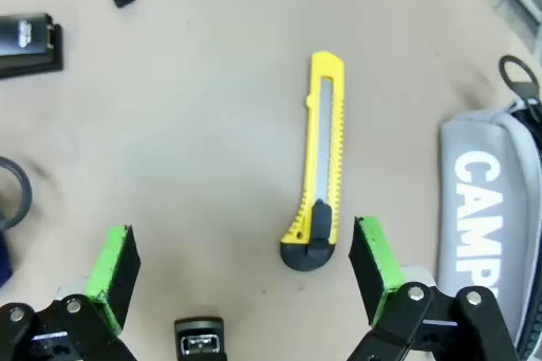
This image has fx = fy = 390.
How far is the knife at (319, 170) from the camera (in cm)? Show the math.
Physical size ≈ 14.7 cm
Opposite edges: (303, 271), (338, 58)
Size in the image = √((338 − 303)² + (271 − 58)²) = 216 px
Depth = focal length × physical size ÷ size in the image = 390 × 14.7 ÷ 216 = 26.5 cm
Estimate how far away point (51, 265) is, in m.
0.228
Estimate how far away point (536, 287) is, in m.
0.179
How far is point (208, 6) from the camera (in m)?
0.258
